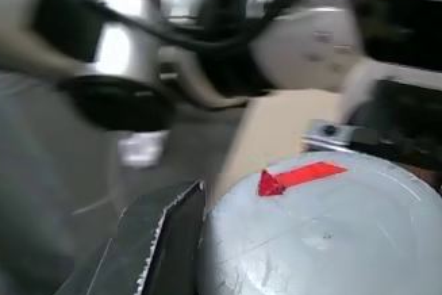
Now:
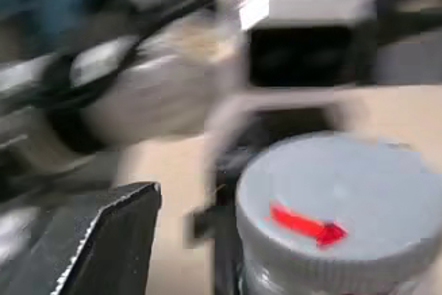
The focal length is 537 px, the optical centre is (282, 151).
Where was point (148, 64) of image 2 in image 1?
[311, 5]
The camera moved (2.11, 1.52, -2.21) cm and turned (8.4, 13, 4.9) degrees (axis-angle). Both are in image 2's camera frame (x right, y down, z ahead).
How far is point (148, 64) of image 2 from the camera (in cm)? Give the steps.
In image 1: (311, 5)
Lens distortion: small
Without the rotation = (311, 5) rotated by (-8.4, -13, -4.9) degrees = (180, 89)
Shift in x = 180 - 148 = 32 px
Pixels from centre = 180 - 282 = -102 px
Depth = (focal length · move right - pixels from centre · move ahead) / shift = (537 · 2.11 - (-102) · (-2.21)) / 32 = (1133.07 - 225.42) / 32 = 907.65 / 32 = 28.4 cm
